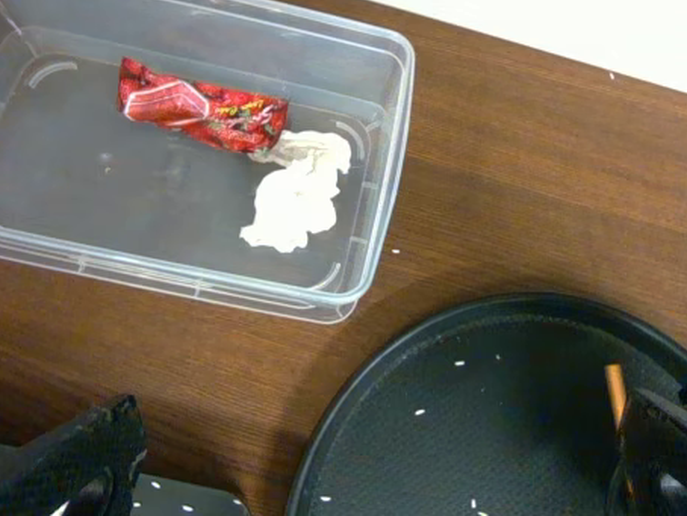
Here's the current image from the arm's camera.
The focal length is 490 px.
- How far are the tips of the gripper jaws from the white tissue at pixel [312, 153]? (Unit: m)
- Approximately 0.300 m
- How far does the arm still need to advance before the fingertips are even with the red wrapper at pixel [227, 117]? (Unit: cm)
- Approximately 31.4 cm
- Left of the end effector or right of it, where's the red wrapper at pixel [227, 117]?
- Left
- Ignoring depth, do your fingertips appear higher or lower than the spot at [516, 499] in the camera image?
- Higher
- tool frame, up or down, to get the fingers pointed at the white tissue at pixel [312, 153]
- Down
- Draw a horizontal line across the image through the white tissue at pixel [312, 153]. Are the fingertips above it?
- No
